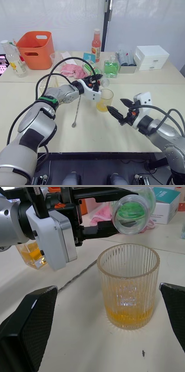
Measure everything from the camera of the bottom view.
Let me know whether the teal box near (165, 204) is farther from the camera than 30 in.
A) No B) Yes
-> A)
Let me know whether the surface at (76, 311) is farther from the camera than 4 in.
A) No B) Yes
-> B)
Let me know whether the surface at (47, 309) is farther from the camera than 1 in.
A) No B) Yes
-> B)
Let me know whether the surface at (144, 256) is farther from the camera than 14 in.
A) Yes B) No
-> B)
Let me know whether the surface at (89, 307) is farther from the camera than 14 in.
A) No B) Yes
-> A)
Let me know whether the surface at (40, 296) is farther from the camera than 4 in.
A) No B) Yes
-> A)
